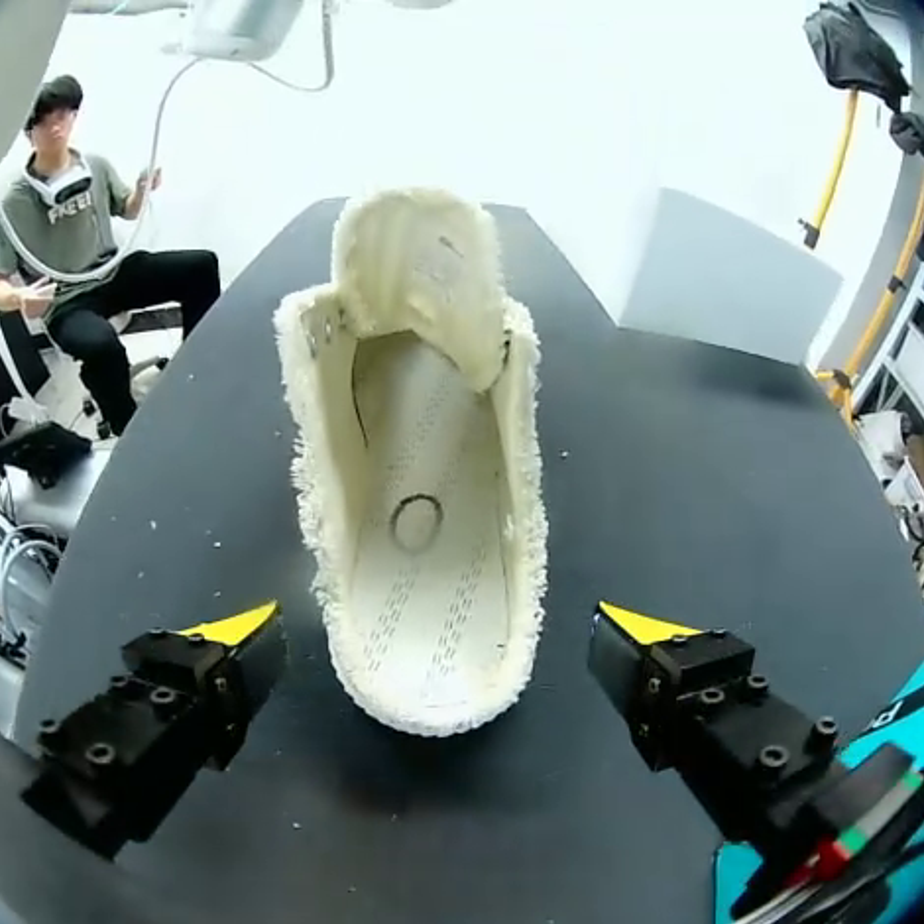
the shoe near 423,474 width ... 7.8 centimetres
